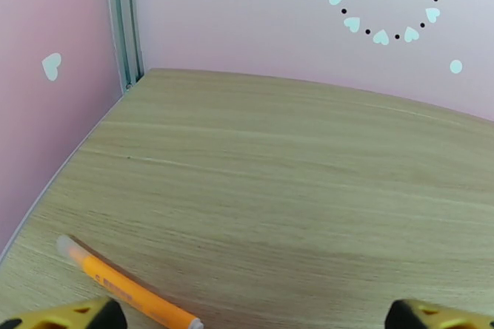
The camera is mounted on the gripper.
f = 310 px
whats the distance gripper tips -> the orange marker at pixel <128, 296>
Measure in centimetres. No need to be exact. 13 centimetres
